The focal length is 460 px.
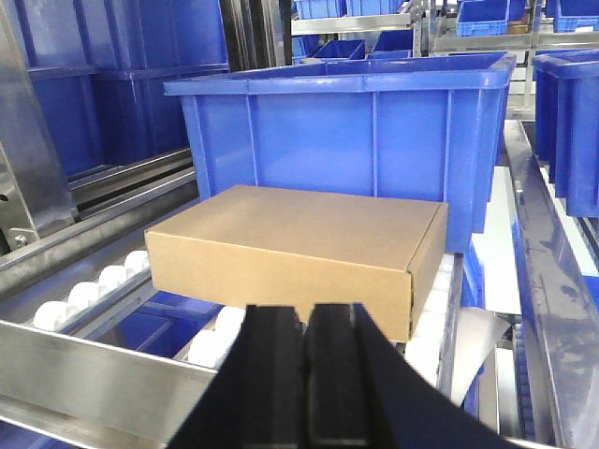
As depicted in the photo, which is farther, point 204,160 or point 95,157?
point 95,157

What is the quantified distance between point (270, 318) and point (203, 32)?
93.8cm

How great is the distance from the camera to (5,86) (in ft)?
1.40

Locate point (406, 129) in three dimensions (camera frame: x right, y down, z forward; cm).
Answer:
(9.8, -7.3, 42.7)

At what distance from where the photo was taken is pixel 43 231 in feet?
1.55

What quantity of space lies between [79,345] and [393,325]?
21.0 cm

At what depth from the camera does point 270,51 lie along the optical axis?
0.90 meters

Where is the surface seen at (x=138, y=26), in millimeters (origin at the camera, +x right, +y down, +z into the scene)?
(-266, -301, 771)

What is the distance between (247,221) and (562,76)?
0.38 m

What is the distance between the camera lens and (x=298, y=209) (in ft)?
1.39

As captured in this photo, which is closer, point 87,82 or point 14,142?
point 14,142

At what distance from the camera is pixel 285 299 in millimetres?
338

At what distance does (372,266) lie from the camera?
310 mm

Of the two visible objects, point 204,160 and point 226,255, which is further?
point 204,160

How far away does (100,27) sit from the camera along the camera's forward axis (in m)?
0.74

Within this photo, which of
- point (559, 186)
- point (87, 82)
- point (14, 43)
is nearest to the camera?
point (14, 43)

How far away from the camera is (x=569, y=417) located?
0.860ft

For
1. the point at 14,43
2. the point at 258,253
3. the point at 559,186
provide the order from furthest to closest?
1. the point at 559,186
2. the point at 14,43
3. the point at 258,253

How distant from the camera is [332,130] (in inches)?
17.95

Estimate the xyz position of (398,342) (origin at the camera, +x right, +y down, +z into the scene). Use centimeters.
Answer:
(7.2, 9.9, 34.3)

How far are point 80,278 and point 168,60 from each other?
488mm

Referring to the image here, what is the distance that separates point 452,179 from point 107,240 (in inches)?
15.16

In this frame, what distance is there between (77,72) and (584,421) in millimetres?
762
